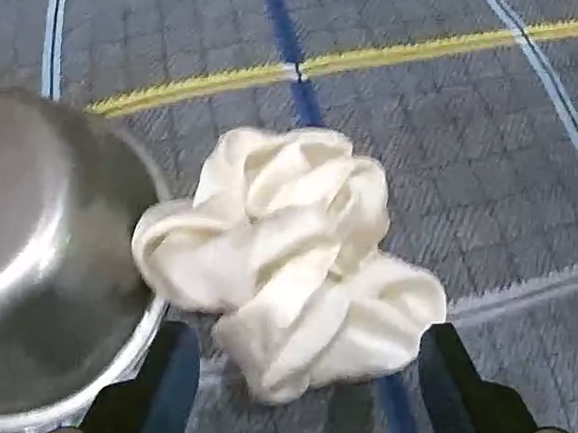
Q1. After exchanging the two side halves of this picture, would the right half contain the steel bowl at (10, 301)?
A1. Yes.

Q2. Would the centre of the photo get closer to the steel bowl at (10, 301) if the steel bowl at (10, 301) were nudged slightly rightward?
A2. Yes.

